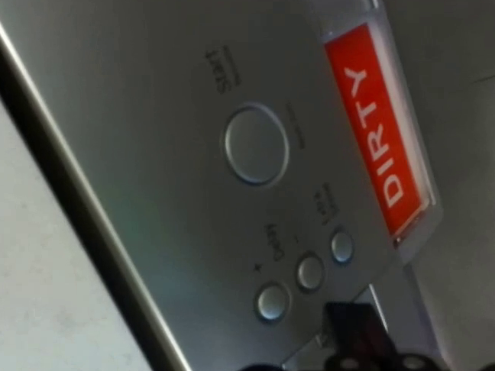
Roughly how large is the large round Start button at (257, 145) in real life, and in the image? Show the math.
Physical size ≈ 2.2 cm
Opposite edges: (257, 106), (257, 185)
Size in pixels = 185 − 106 = 79 px
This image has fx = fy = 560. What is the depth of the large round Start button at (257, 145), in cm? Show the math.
Distance = focal length × physical size ÷ size in pixels = 560 × 2.2 ÷ 79 = 15.6 cm
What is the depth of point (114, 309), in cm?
13.3
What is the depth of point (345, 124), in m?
0.181
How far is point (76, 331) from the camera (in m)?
0.126
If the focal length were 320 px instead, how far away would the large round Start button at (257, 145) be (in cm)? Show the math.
Distance = focal length × physical size ÷ size in pixels = 320 × 2.2 ÷ 79 = 8.9 cm
